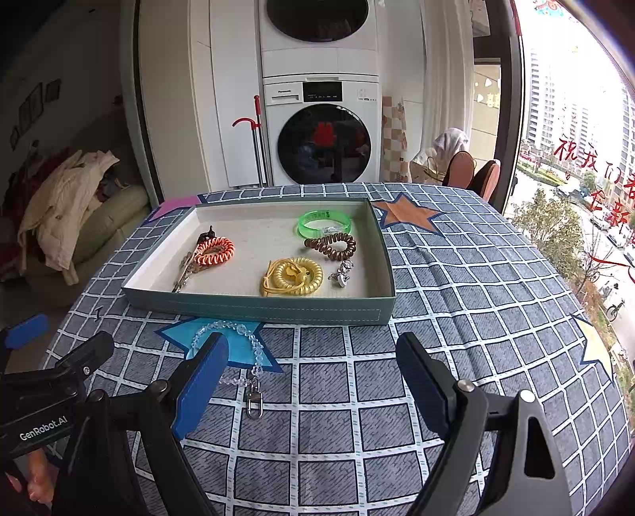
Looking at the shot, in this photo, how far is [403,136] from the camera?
117.3cm

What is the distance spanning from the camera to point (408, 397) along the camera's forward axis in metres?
0.155

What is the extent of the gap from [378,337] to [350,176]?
1223mm

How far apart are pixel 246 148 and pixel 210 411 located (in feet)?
4.312

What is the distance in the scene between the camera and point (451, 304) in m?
0.223

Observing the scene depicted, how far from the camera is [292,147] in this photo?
115.9cm

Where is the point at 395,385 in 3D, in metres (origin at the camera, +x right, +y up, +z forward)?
(0.064, -0.088, 0.165)

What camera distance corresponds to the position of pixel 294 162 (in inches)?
47.69

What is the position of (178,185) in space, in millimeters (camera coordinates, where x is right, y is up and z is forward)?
(-620, 400, 972)

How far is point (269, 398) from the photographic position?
0.164 metres

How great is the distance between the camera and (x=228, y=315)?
0.217m

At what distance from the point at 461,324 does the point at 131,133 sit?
134.1 centimetres

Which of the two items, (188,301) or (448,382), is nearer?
(448,382)

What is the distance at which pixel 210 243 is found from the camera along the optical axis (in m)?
0.302

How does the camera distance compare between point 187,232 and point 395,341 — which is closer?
point 395,341

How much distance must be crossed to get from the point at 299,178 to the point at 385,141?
54.1 cm

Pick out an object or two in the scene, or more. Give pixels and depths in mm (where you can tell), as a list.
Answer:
- clasp (254, 401): 161 mm
- small silver charm (341, 275): 249 mm
- orange coil band (214, 250)
- green bangle (323, 224)
- brown coil band (331, 245)
- teal tray (258, 308): 206 mm

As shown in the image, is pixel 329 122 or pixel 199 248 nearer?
pixel 199 248
